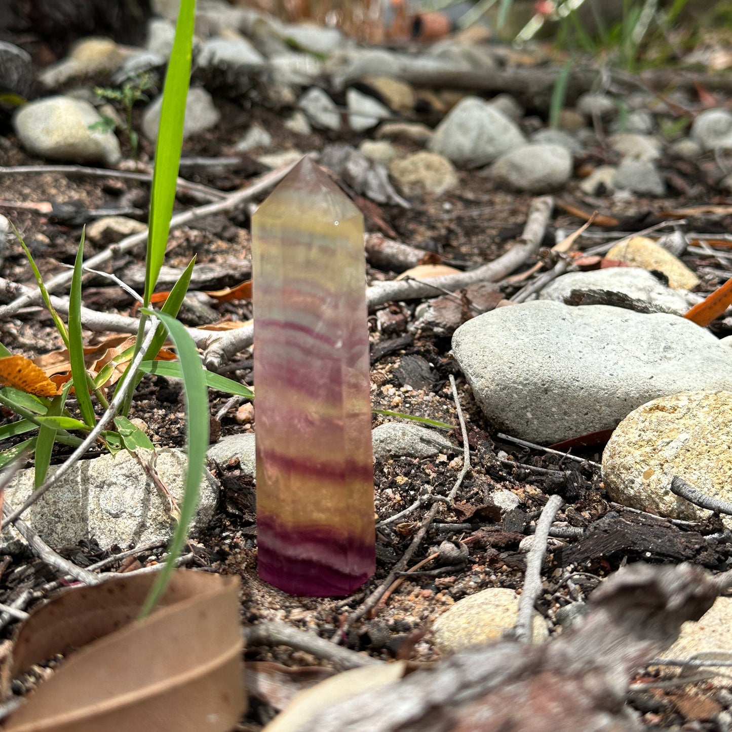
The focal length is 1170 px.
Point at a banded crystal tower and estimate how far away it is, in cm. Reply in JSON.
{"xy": [310, 388], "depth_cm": 19.0}
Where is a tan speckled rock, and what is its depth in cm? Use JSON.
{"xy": [482, 621], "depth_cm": 19.0}
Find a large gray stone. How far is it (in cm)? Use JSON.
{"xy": [622, 284], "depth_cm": 29.6}
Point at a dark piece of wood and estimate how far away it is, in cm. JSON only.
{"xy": [638, 542], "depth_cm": 21.0}
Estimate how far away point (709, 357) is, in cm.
25.4
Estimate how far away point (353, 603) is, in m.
0.200
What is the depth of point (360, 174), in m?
0.404
